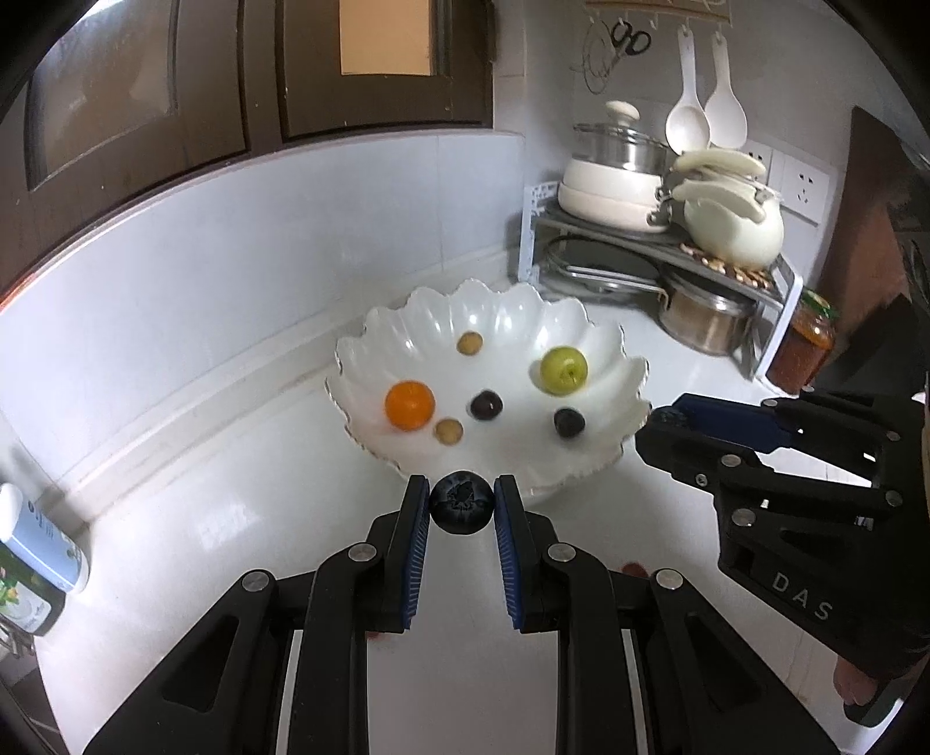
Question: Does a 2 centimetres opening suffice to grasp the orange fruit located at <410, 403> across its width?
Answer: no

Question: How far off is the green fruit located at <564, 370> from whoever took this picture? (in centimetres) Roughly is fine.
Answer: 33 centimetres

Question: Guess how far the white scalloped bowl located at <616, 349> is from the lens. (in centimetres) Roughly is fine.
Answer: 33 centimetres

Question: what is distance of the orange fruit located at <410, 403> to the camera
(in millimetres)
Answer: 303 millimetres

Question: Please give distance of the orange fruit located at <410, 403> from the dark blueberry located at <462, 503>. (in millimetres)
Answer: 197 millimetres

